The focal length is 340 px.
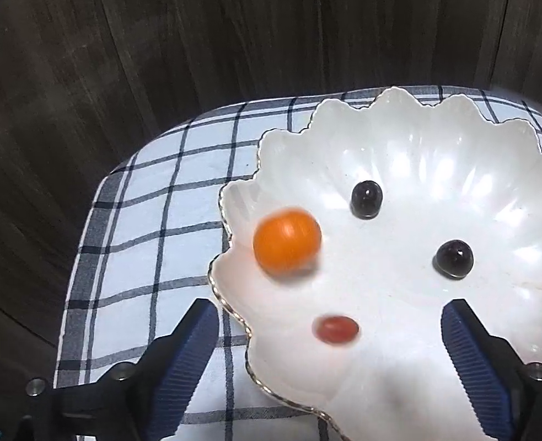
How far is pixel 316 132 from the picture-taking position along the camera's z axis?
0.27m

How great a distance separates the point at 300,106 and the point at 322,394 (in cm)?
32.3

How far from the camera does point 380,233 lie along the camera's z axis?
258 millimetres

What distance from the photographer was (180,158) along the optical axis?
14.29 inches

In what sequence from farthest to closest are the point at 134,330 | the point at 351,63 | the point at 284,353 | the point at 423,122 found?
the point at 351,63 > the point at 423,122 > the point at 134,330 > the point at 284,353

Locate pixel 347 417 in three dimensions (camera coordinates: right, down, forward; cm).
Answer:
(3.4, 9.7, 14.4)

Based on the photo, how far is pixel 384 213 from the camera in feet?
0.88

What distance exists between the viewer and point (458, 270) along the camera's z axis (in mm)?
211

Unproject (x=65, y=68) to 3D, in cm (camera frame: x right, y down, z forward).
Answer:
(-28.5, -19.5, 36.2)

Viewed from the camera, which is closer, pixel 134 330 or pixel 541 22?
pixel 134 330

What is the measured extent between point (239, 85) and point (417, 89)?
345mm

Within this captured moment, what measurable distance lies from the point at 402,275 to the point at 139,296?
0.21m

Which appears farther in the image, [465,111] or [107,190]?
[107,190]

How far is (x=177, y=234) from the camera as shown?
0.967 feet

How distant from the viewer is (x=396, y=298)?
221mm

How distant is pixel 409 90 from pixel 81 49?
1.445 feet

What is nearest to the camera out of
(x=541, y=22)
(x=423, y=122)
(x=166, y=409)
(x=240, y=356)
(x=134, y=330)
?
(x=166, y=409)

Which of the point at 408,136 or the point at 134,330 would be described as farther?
the point at 408,136

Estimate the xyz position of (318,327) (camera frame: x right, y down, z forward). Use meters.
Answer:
(0.029, 0.069, 0.212)

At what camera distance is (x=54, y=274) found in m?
0.49

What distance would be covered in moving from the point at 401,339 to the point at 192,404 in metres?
0.15

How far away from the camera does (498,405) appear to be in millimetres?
60

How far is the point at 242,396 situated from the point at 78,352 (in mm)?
143
